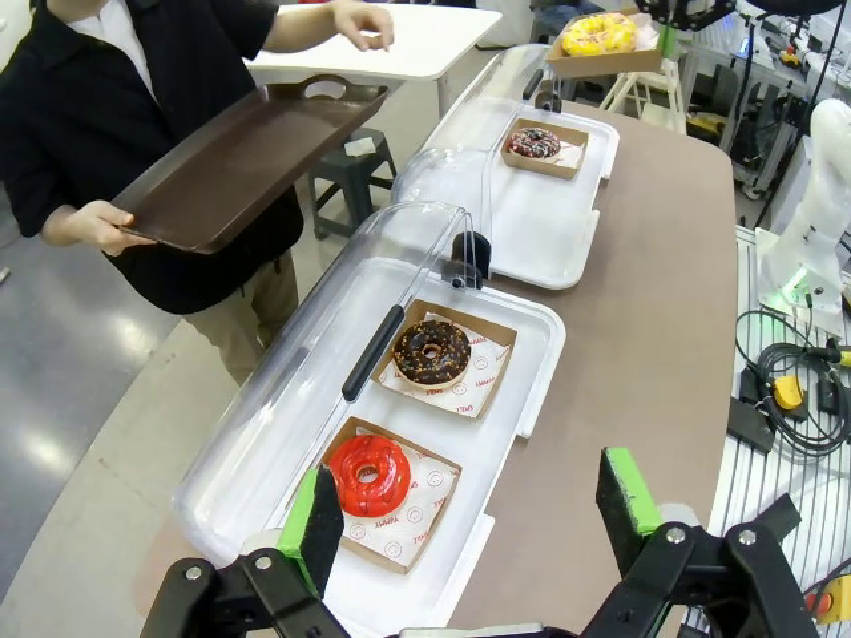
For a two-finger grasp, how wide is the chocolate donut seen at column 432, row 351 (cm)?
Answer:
9.6 cm
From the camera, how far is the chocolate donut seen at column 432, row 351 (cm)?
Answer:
60.3 cm
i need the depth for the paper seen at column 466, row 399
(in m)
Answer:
0.567 m
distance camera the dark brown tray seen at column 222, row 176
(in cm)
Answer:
53.0 cm
